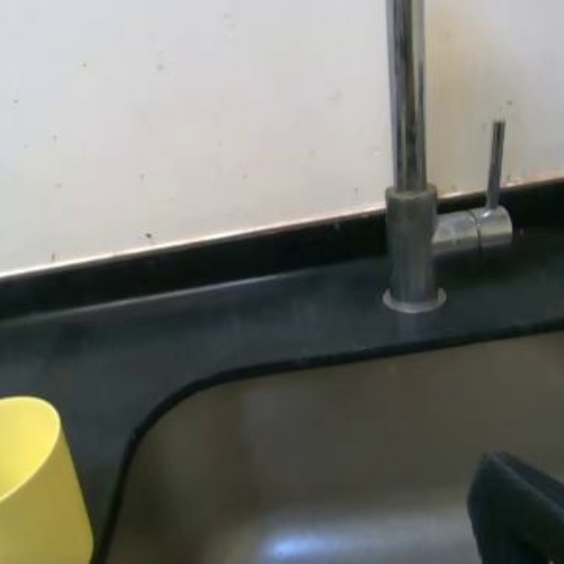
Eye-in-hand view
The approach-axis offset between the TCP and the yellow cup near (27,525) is 6.5 cm.
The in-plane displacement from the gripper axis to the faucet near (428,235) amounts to 14.8 cm to the right and 7.1 cm down.
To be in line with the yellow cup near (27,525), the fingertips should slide 8.0 cm to the left.
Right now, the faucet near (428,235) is 33.1 cm from the gripper tips.
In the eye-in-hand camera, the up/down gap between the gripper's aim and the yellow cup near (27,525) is 10.6 cm down.
